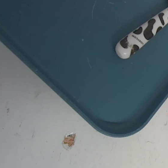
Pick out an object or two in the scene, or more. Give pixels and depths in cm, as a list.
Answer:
- cow-patterned fork (158, 26): 20.2 cm

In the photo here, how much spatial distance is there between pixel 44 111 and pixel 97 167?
6.7 cm

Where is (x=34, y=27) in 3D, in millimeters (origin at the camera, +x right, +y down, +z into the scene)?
(-33, -40, 189)

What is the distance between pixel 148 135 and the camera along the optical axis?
215 millimetres

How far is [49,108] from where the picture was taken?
19.3 cm

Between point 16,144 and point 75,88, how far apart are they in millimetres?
56

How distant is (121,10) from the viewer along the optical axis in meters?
0.206

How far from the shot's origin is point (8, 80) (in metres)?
0.187

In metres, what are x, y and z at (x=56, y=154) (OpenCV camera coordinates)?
(-0.020, 0.055, 0.193)

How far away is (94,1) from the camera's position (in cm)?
20.0

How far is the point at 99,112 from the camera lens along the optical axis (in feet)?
0.653

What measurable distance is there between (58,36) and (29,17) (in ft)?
0.072

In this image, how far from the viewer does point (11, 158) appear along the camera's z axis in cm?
18.6

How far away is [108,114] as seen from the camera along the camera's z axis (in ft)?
0.660

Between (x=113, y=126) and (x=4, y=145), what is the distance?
0.263 ft
